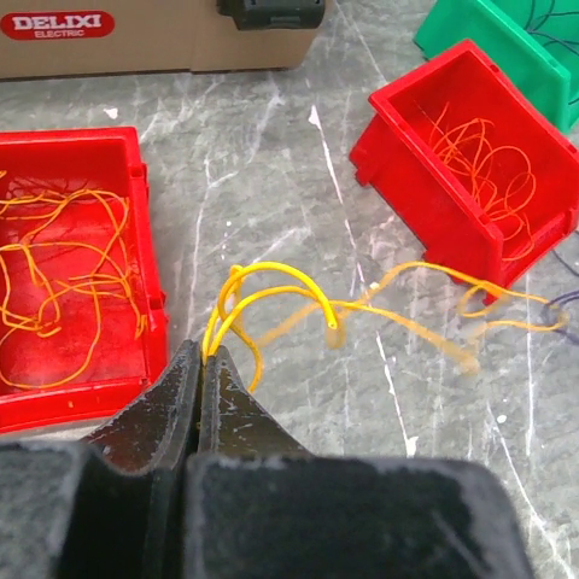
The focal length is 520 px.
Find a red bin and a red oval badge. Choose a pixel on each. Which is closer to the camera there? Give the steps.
Red bin: pixel (456, 91), depth ≈ 44.2 cm
Red oval badge: pixel (91, 23), depth ≈ 37.5 cm
Depths: 37.5 < 44.2
Closer: red oval badge
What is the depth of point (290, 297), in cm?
40.7
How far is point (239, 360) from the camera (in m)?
0.383
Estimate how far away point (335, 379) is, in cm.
39.2
